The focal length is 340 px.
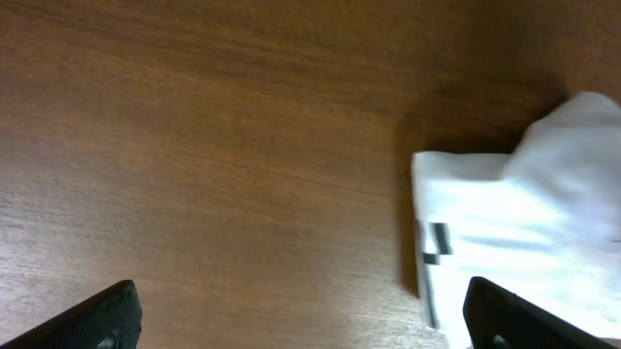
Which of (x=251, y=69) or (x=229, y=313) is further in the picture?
(x=229, y=313)

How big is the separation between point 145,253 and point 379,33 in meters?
0.239

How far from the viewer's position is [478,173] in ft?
0.758

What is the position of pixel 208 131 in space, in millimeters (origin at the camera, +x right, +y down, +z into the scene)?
(-74, -31, 242)

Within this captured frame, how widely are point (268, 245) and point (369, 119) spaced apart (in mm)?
125

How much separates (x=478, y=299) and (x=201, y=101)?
211mm

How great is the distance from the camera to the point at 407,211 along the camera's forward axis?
10.67 inches

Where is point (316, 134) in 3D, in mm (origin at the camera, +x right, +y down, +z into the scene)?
(4, -30, 252)

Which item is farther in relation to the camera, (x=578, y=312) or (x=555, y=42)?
(x=555, y=42)

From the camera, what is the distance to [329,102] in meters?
0.249

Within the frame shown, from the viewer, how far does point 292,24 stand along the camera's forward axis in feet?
0.776

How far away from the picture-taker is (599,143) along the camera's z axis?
0.749 feet

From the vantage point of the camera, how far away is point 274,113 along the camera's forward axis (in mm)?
246

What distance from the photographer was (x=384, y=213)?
0.269 m

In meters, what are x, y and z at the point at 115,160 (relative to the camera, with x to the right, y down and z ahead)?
(-0.141, -0.010, 0.238)

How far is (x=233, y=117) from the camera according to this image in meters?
0.243

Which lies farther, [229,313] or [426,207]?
[229,313]

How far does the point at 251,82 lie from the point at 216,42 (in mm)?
35

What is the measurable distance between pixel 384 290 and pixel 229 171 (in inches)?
6.33

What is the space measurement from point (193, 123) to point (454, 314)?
9.12 inches

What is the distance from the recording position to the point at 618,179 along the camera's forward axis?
0.227 metres
